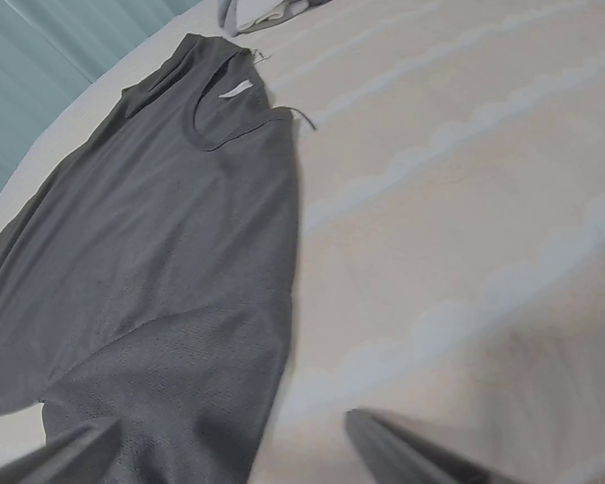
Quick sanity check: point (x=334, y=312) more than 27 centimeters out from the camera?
No.
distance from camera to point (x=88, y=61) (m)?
Approx. 1.15 meters.
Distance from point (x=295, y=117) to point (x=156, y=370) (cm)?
Approx. 18 centimeters.
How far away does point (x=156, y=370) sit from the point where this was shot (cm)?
Approx. 12 centimeters.
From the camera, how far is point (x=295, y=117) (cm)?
Approx. 20 centimeters.
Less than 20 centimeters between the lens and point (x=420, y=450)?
Yes.
